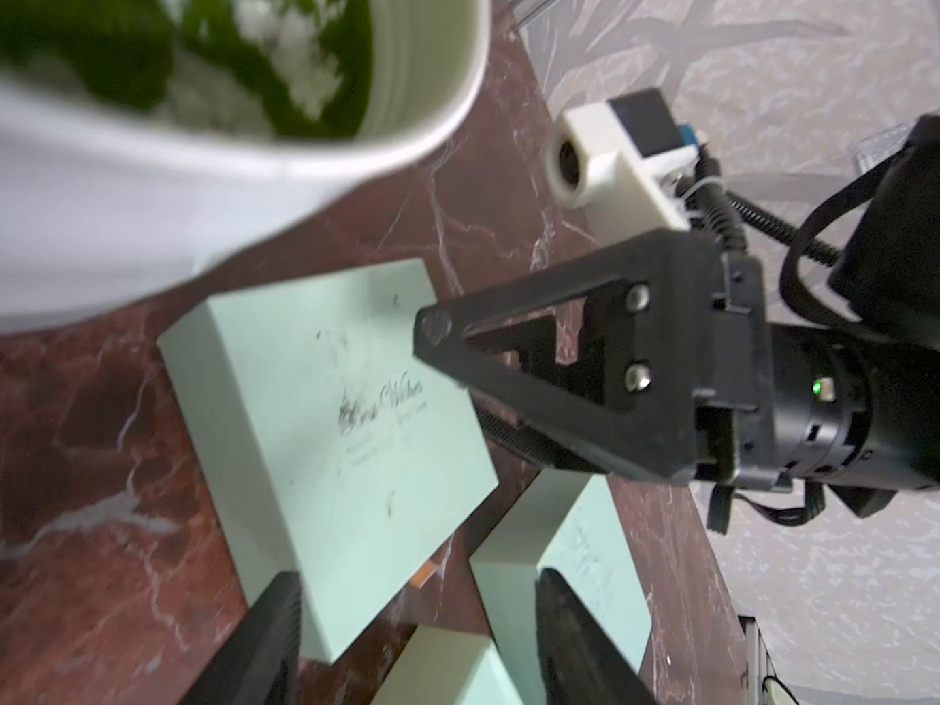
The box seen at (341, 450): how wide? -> Approximately 9.5 centimetres
